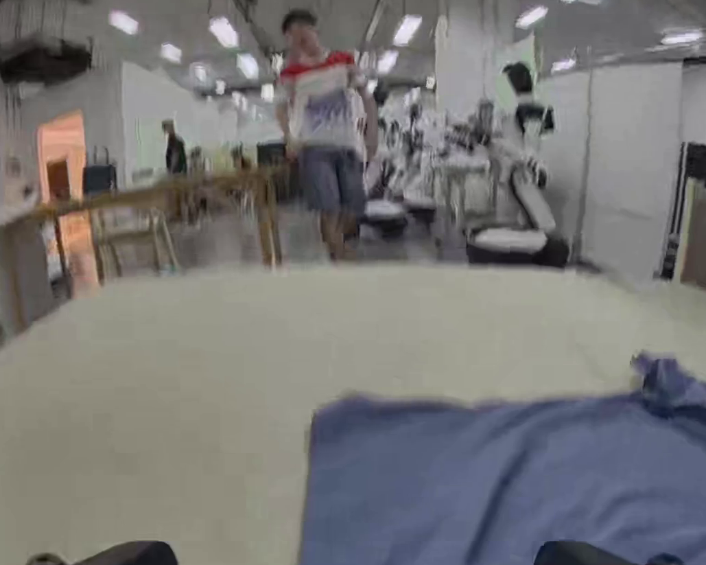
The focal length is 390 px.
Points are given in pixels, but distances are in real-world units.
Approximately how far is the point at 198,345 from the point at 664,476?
0.697 metres

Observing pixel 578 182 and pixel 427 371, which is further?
pixel 578 182

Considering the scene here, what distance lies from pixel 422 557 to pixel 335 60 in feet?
8.221

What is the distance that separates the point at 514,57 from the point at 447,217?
2081 mm

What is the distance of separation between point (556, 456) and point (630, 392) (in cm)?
20.8

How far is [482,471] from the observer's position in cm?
32.6

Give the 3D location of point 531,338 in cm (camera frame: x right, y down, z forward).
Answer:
(31.5, 8.9, 63.8)

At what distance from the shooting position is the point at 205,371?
539 millimetres

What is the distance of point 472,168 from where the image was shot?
3798 mm

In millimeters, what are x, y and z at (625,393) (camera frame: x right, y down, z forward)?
(378, 135, 438)

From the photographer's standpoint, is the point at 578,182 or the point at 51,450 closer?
the point at 51,450

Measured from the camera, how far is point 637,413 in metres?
0.395

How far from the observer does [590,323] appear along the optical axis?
717mm

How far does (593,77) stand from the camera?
2.760 meters

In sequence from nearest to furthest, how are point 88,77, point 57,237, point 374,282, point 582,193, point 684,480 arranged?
point 684,480
point 374,282
point 57,237
point 582,193
point 88,77

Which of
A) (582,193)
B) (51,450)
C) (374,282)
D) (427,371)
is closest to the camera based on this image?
(51,450)

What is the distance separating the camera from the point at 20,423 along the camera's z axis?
0.404m

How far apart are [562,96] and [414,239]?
211.8cm

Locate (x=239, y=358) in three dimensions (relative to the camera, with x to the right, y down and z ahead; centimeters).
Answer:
(-17.7, 11.4, 58.1)

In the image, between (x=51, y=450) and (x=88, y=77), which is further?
(x=88, y=77)

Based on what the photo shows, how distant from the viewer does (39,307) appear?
2100 millimetres

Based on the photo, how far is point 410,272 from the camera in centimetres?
105.5

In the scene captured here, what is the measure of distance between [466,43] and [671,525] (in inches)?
254.83
